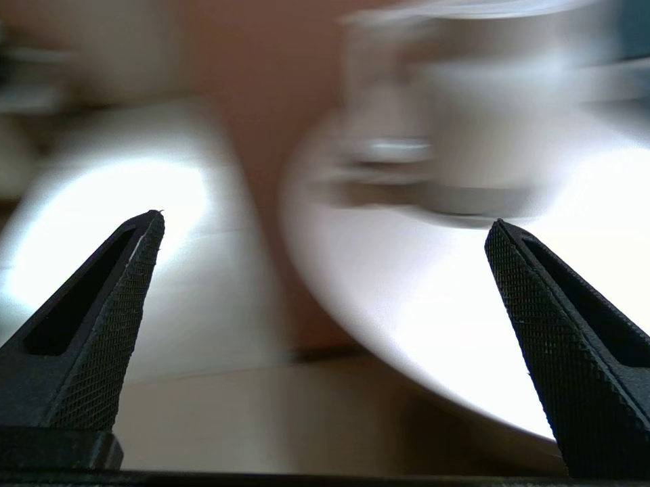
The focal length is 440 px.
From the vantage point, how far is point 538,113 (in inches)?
13.04

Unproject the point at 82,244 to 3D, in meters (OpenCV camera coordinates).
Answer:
(-0.680, 0.003, 1.180)

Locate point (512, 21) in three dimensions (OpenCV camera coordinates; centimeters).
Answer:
(11.8, -14.2, 29.3)

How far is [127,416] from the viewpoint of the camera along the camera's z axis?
89.7 cm

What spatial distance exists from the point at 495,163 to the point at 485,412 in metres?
0.185

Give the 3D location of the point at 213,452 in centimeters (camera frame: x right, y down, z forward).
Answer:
(-25.2, 47.1, 96.9)

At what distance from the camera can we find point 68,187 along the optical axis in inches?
53.68

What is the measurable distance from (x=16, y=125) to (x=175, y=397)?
42.34 inches

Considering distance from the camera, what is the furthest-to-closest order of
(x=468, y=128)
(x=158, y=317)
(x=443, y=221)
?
(x=158, y=317), (x=443, y=221), (x=468, y=128)

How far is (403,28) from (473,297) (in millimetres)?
214

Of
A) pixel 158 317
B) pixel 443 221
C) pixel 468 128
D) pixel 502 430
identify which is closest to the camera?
pixel 502 430

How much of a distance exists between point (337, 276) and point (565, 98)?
218mm

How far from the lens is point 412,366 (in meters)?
0.316

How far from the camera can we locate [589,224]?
43.0 cm

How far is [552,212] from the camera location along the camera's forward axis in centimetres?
43.1

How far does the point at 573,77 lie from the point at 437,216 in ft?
0.486

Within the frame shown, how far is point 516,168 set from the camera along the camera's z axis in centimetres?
36.1

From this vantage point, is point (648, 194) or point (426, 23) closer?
point (426, 23)

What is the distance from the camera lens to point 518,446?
29.2cm

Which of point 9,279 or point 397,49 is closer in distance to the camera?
point 397,49

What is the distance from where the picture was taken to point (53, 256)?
45.44 inches

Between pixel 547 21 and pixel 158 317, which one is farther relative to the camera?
pixel 158 317

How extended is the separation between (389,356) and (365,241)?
13.0 cm
